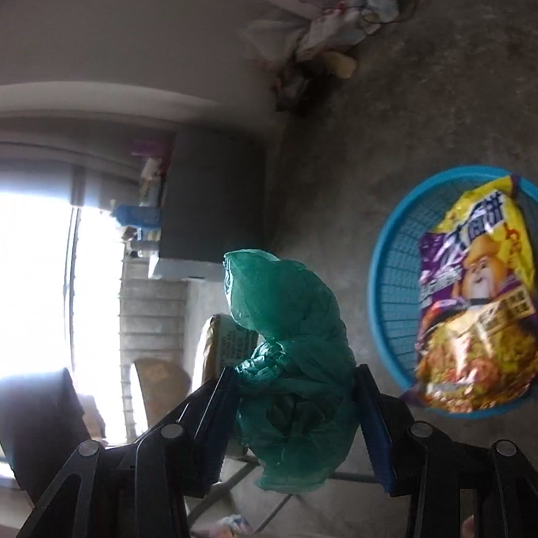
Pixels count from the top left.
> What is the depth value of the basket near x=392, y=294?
36.5cm.
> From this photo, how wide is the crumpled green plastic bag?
4.9cm.
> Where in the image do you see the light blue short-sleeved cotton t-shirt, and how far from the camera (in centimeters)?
I don't see the light blue short-sleeved cotton t-shirt anywhere in the frame.
